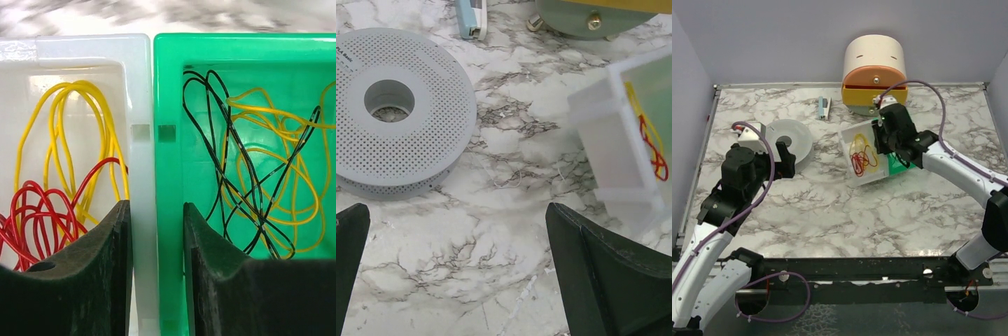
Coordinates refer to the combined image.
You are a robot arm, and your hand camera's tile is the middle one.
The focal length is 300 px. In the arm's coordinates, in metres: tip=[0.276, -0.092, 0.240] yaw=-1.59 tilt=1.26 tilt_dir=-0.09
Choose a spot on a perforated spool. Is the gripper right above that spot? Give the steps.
Perforated spool: at (433, 126)
Going straight down, the gripper lands at: (421, 257)
Error right in the picture ≈ -0.001 m
Error up in the picture ≈ 0.134 m
Picture right, in the arm's axes = (cos(yaw), sin(yaw)) = (cos(-1.59), sin(-1.59)) = (-0.019, -1.000)
Picture up, in the arm's axes = (-sin(yaw), cos(yaw)) = (1.000, -0.019)
Move = error right × picture right + error up × picture up = -0.001 × (-0.019, -1.000) + 0.134 × (1.000, -0.019) = (0.134, -0.002) m
Goal = tip + move = (0.276, -0.092) + (0.134, -0.002) = (0.410, -0.094) m
Length of the move = √(0.134² + (-0.002)²) = 0.134 m
Lined up (within 0.02 m)? 0.134 ≥ 0.02, so no
